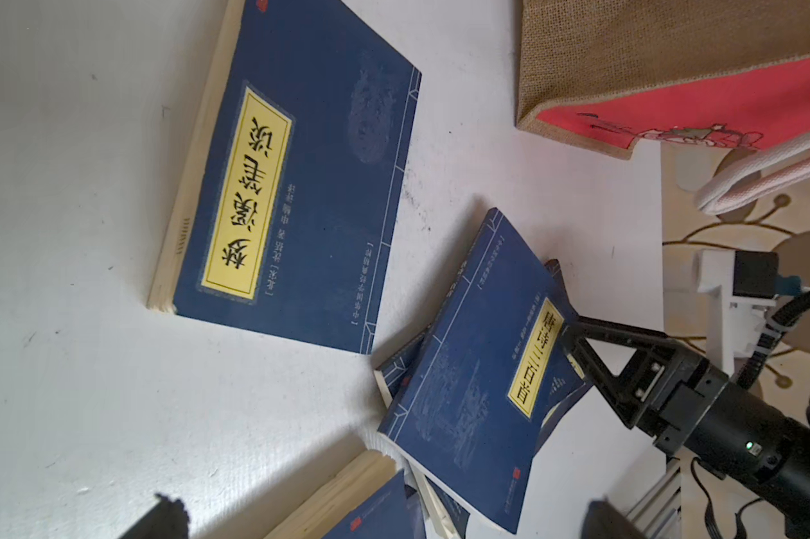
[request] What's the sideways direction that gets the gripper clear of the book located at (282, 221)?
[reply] right
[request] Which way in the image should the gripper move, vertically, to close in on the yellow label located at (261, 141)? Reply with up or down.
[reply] up
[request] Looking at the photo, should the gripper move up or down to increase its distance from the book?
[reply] down
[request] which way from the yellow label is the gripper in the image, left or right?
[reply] right
